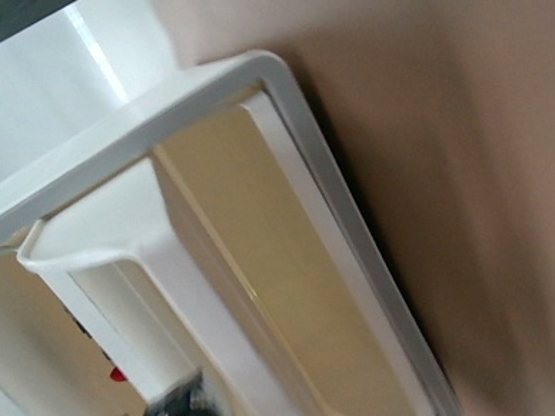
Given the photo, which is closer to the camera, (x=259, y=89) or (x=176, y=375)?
(x=259, y=89)

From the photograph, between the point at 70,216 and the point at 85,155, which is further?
the point at 85,155

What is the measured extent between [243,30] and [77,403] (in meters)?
0.26

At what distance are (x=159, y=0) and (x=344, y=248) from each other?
0.40 metres

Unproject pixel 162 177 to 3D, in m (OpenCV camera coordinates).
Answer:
(-0.055, -0.014, 0.270)

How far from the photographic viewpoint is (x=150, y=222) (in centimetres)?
19.7

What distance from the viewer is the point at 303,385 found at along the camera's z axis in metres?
0.26

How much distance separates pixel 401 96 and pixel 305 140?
0.09 metres

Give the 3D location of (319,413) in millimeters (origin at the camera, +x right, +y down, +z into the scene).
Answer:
(20, 100, 259)

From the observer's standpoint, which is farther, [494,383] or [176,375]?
[176,375]

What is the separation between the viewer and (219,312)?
0.20 meters

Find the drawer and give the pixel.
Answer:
(302, 290)

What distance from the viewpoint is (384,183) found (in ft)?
0.87

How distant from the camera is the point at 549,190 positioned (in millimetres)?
147

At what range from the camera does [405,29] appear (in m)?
0.17

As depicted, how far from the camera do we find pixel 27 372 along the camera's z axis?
1.027 feet

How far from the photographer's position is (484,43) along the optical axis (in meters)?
0.14

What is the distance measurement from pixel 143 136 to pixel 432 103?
0.472 feet
